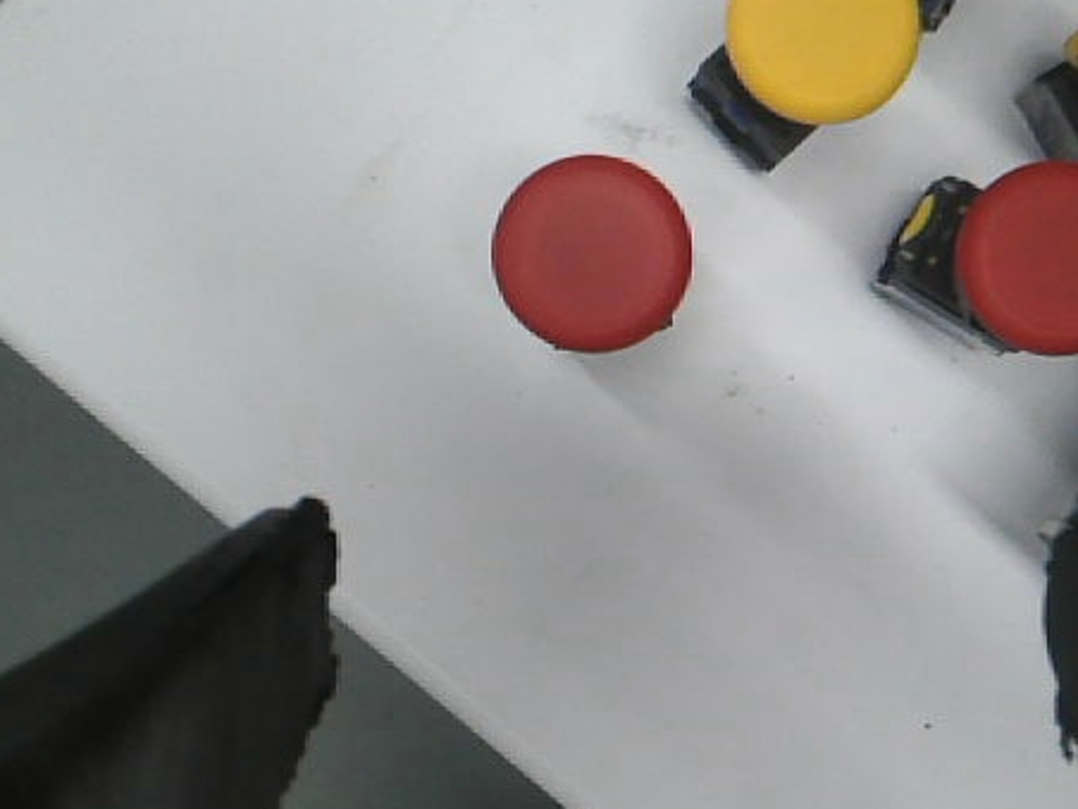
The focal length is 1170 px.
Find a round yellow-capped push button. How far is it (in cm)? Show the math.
Location: (824, 22)
Opposite edges: (728, 25), (919, 25)
Size in pixels = 919 - 728 = 191 px
True size: about 3.7 cm
Distance = focal length * true size / size in pixels = 1170 * 3.7 / 191 = 22.7 cm
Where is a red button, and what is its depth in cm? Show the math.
Location: (590, 246)
Opposite edges: (492, 252), (690, 252)
Size in pixels = 690 - 492 = 198 px
True size: about 3.8 cm
Distance = focal length * true size / size in pixels = 1170 * 3.8 / 198 = 22.5 cm
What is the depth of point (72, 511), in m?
1.03
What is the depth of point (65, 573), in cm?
103.3
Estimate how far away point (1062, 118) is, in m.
0.28
